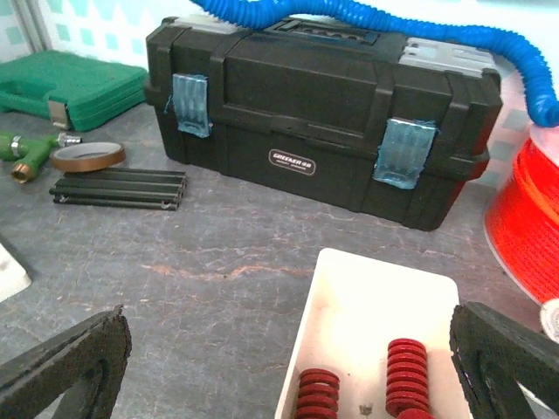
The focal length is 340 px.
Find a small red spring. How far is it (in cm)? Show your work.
Location: (406, 374)
Opposite edges: (387, 378), (427, 376)
Size in the image = sqrt((427 - 387)**2 + (378 - 376)**2) = 40 px
Actual size ~ 2.9 cm
Distance = focal length * actual size / size in the image = 340 * 2.9 / 40 = 24.6 cm
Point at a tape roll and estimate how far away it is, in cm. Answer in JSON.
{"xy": [96, 159], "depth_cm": 43.4}
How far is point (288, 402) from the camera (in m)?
0.21
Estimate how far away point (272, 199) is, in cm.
44.4
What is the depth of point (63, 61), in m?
0.64
